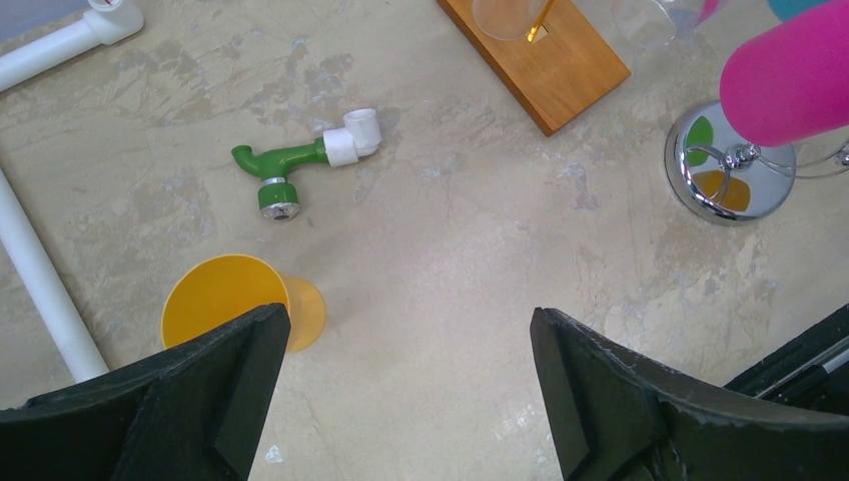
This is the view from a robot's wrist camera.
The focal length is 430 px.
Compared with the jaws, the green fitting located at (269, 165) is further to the left in the image.
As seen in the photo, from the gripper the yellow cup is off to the left.
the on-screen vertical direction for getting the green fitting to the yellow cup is down
